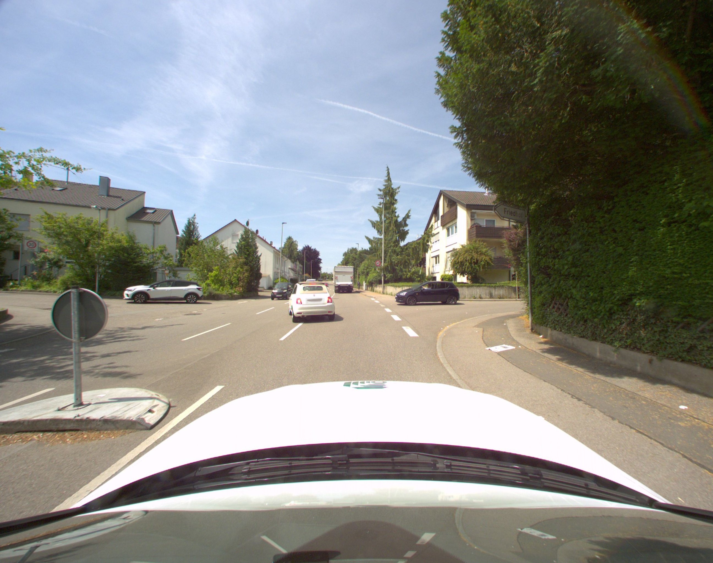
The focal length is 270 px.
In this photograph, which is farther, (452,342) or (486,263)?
(486,263)

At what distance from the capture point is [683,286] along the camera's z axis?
3.11 m

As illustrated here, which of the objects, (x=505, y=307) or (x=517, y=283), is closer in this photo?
(x=517, y=283)

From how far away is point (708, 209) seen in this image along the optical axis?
9.18 feet

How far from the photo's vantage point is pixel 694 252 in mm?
2958

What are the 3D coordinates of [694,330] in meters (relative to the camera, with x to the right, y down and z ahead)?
(3.89, 0.58, 3.12)

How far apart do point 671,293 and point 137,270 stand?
25.9 m

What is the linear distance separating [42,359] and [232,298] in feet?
57.8

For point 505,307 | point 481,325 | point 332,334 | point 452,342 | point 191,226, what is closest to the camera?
point 452,342

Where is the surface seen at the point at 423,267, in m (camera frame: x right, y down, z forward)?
(9.70, -1.98, 41.76)

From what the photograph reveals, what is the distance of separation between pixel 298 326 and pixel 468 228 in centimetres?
2135

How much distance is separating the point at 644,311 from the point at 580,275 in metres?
1.18

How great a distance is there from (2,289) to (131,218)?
1032 cm

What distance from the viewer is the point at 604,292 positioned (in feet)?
13.8

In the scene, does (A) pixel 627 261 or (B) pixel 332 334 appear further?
(B) pixel 332 334

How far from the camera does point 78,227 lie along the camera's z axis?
17.6 metres

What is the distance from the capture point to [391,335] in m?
7.43

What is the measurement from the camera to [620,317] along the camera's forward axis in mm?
4015

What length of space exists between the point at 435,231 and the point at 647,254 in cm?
3117

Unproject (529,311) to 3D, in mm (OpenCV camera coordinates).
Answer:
(4284, 782, 6782)

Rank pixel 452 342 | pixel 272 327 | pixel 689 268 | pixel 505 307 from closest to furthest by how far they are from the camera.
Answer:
pixel 689 268, pixel 452 342, pixel 272 327, pixel 505 307

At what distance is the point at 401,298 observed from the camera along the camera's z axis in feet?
54.4

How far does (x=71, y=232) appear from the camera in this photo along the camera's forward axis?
17391 millimetres
